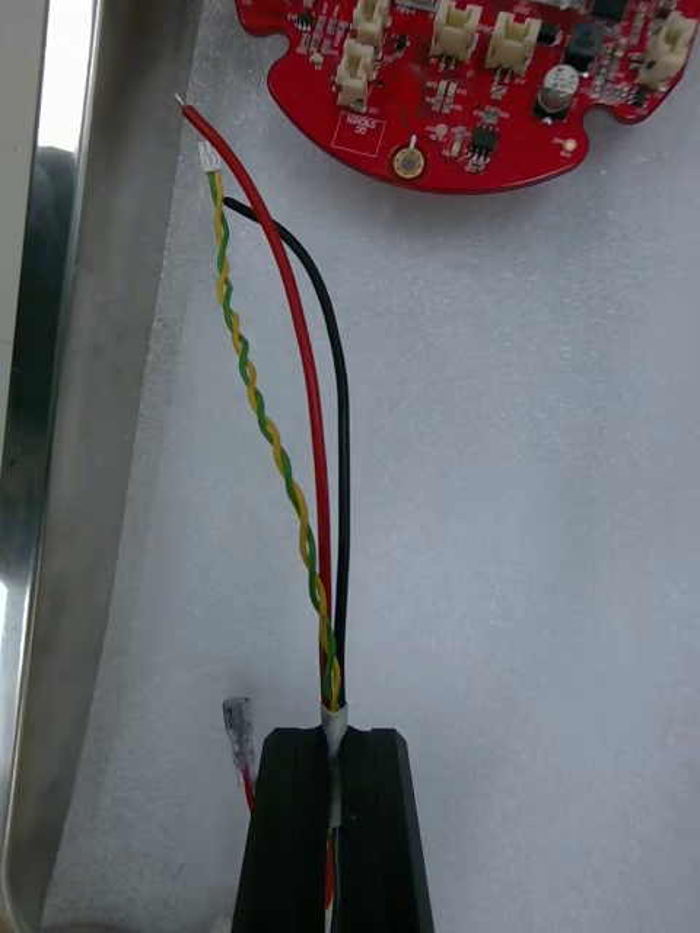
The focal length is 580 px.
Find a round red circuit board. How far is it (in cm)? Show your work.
Location: (452, 72)
Edge pixels: (273, 96), (665, 96)
Span in the image = 665 − 273 = 392 px
Actual span ≈ 7.6 cm
Depth = focal length × actual span / span in the image = 580 × 7.6 / 392 = 11.2 cm
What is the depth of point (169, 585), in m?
0.154
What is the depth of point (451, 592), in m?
0.144
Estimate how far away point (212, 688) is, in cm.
15.7
